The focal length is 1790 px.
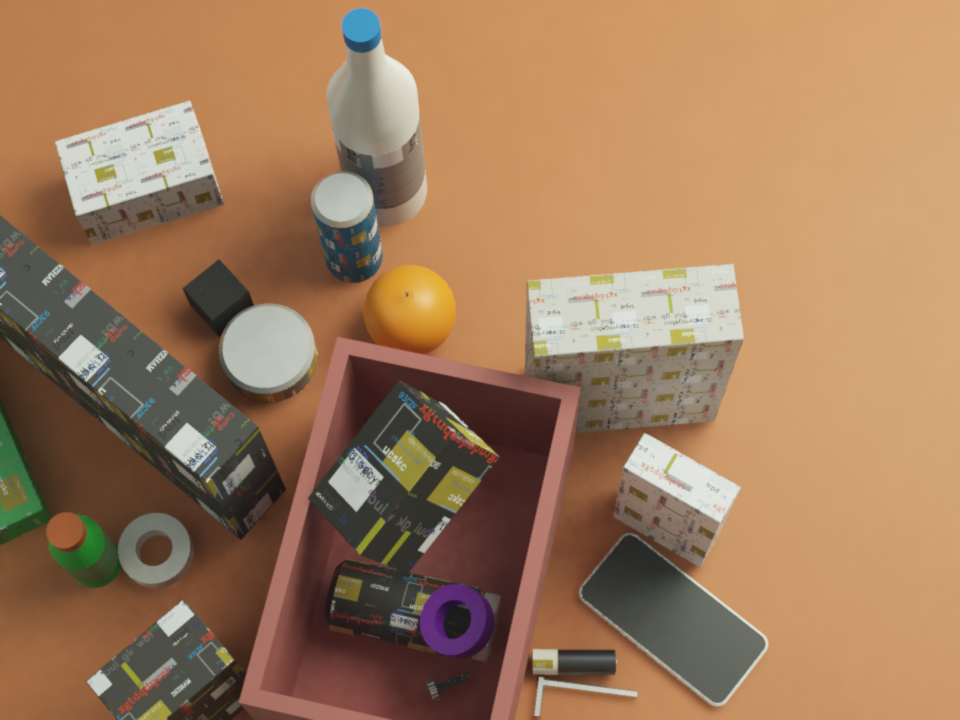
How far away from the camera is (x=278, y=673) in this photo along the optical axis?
1.415m

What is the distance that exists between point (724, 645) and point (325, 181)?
0.520 meters

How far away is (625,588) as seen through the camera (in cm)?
153.1

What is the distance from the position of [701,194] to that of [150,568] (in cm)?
60.5

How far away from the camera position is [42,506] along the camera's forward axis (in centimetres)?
153.4

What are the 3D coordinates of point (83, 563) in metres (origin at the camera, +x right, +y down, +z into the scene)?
(-0.326, 0.167, 1.470)

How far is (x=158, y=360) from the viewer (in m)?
1.417

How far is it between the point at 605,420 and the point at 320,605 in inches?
11.57

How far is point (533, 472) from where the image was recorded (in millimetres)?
1572

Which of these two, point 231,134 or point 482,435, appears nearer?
point 482,435

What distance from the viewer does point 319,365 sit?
161.2 centimetres

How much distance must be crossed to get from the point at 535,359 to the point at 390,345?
211 millimetres

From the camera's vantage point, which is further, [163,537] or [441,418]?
[163,537]

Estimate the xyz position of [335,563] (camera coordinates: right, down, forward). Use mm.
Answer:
(-125, 176, 1548)

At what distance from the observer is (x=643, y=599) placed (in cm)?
152.8

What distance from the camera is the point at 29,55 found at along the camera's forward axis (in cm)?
172.3

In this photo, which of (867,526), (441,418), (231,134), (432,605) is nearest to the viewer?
(441,418)
